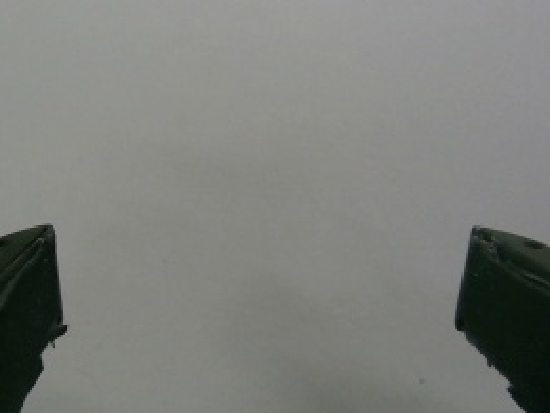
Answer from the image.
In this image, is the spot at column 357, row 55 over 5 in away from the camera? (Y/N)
Y
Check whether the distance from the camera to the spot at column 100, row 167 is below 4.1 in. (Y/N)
N
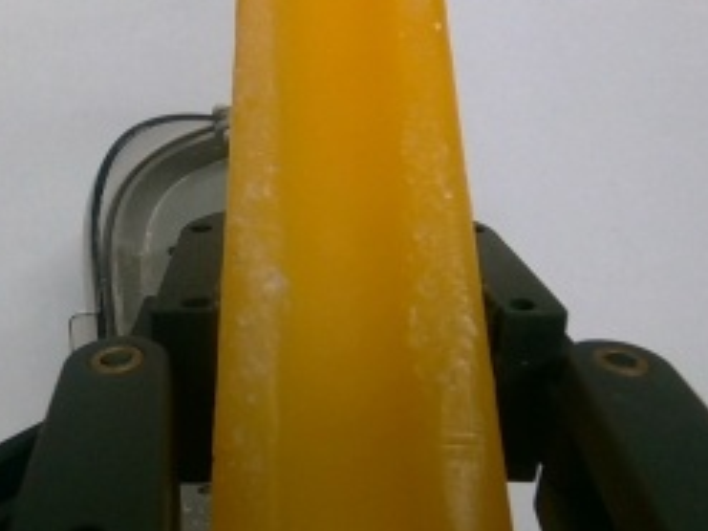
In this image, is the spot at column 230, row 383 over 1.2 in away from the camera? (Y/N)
Y
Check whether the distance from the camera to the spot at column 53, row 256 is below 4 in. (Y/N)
N
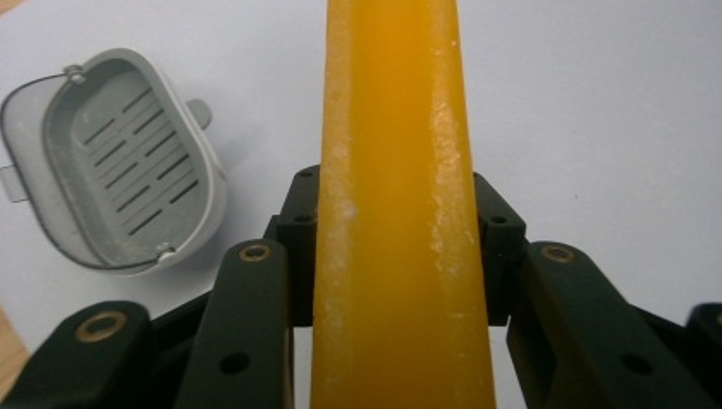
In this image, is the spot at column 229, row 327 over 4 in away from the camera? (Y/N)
N
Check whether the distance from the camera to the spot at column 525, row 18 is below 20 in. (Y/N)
Y
